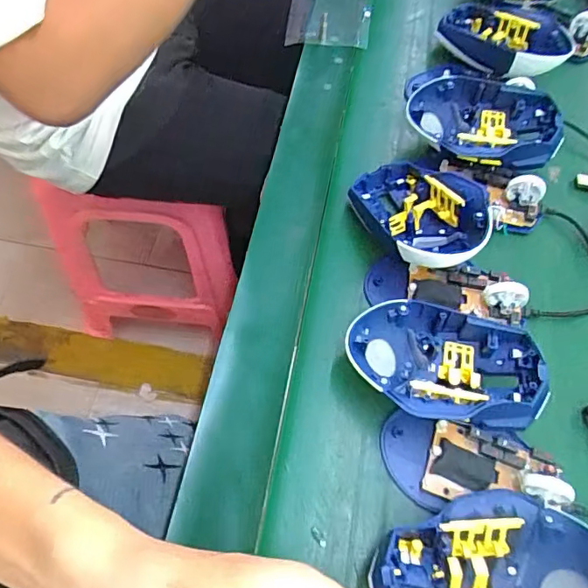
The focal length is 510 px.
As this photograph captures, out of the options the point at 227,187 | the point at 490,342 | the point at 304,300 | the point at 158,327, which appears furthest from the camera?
the point at 158,327

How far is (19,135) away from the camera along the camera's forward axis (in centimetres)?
60.4

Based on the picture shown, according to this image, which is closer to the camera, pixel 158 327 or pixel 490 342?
pixel 490 342

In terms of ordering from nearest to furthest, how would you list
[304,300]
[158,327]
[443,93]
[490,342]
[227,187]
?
[490,342] → [304,300] → [443,93] → [227,187] → [158,327]

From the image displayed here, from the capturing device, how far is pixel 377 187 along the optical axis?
0.40m

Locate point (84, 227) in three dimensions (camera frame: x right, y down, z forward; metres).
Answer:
(-0.342, -0.108, 0.831)

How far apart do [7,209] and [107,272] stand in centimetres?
29.9

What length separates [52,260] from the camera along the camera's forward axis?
3.973ft

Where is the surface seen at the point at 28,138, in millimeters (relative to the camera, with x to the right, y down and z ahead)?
(-317, -185, 607)

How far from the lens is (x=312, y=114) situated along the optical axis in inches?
17.63

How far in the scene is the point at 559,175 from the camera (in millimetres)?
419

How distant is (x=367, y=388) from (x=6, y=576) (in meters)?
0.22

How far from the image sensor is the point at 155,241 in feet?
3.84

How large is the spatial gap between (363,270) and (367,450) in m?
0.13

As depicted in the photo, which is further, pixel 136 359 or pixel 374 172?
pixel 136 359

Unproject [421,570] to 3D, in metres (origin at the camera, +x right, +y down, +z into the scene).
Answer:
(0.068, 0.147, 0.274)

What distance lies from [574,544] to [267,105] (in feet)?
1.88

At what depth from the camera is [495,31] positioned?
46.5cm

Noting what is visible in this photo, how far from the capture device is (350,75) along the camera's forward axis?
1.550 feet

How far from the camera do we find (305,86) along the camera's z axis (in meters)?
0.47

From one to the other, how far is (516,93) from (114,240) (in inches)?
38.88

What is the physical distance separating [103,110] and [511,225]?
54.1cm

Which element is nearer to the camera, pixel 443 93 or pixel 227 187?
pixel 443 93
